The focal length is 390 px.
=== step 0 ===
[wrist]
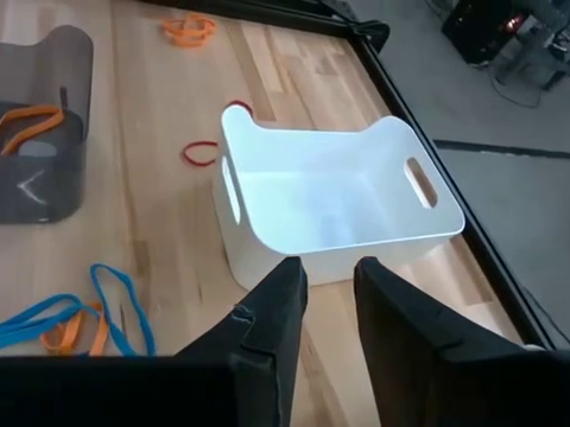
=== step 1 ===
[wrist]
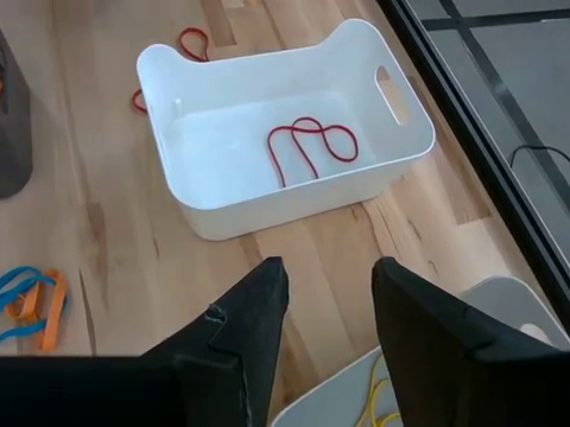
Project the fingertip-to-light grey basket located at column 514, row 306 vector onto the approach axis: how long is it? 12.4 cm.
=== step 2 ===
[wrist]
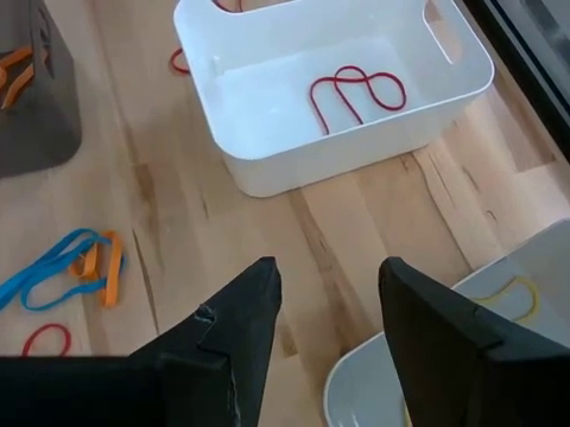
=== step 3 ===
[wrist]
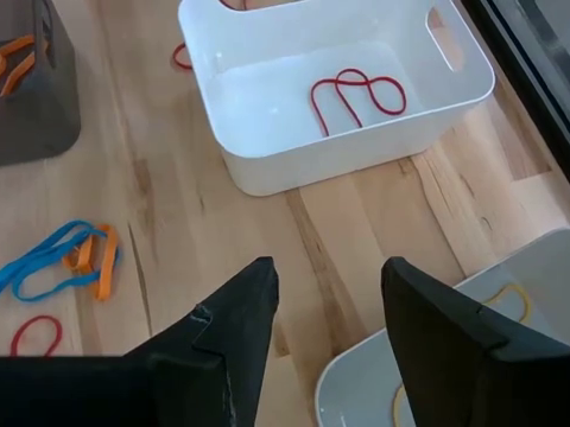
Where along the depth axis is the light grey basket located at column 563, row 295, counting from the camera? 26.3 cm.
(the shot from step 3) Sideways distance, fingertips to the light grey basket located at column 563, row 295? 16.9 cm to the right.
